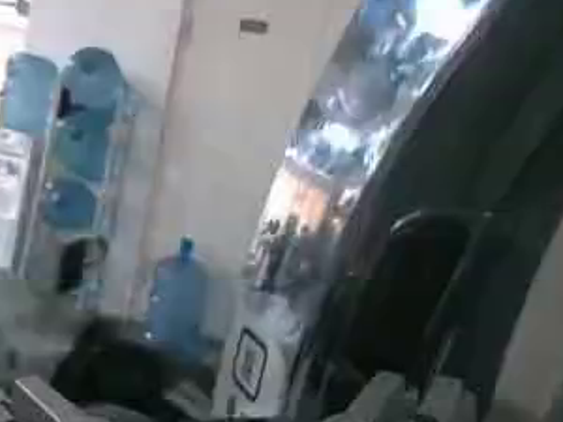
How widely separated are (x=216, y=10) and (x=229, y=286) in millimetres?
1473

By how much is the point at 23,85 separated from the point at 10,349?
9.081 ft

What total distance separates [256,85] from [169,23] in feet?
1.84

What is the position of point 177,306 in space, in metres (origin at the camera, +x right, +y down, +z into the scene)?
(-0.485, 0.440, 2.784)

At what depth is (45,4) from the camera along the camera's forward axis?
311.7cm

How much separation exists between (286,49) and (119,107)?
94.3 cm

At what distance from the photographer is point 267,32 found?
3.26 meters

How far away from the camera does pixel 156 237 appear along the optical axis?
3.24 metres

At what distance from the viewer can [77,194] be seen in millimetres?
2859

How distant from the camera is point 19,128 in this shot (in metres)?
2.92

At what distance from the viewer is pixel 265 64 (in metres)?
3.28

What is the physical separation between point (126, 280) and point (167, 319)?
1.826 ft

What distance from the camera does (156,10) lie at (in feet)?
10.43

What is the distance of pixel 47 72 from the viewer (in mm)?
2945

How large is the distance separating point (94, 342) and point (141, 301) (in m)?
2.89

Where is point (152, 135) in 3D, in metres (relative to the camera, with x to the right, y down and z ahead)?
(-0.692, -0.401, 3.213)

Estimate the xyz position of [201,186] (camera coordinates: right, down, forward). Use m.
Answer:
(-0.438, -0.131, 3.276)

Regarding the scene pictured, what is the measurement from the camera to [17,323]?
0.46 meters
